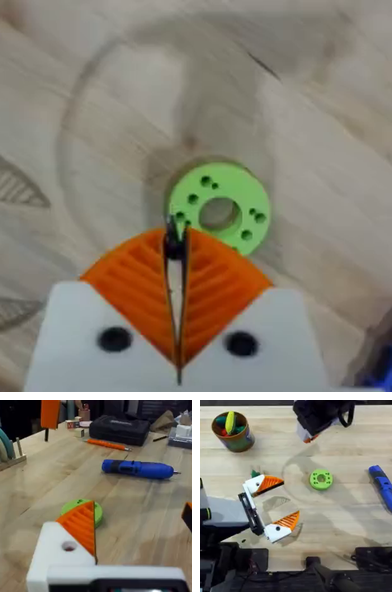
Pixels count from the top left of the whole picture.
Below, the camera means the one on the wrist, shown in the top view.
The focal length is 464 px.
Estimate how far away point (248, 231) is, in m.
0.407
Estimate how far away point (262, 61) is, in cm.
37.6
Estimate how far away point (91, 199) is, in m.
0.413
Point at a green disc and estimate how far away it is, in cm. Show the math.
Position in the image: (218, 208)
Edges: (174, 185), (269, 221)
Span in the image = √((269 − 174)² + (221 − 185)²) = 102 px
True span ≈ 8.8 cm
Depth = focal length × true span ÷ span in the image = 464 × 8.8 ÷ 102 = 40.0 cm
